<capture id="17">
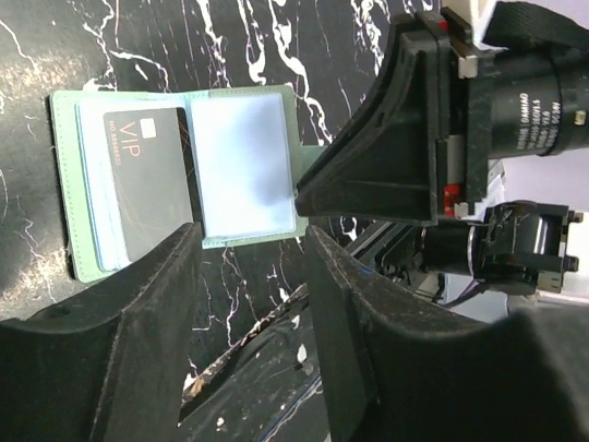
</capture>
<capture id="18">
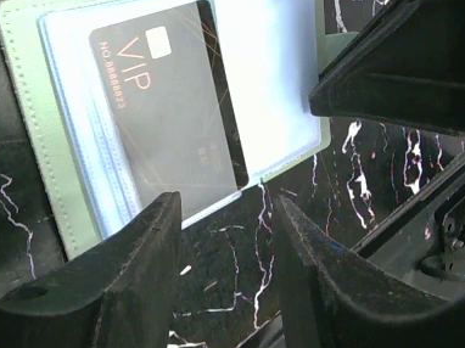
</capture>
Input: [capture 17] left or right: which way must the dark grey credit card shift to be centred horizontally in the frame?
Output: Right.
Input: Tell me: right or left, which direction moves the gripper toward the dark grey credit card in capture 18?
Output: Left.
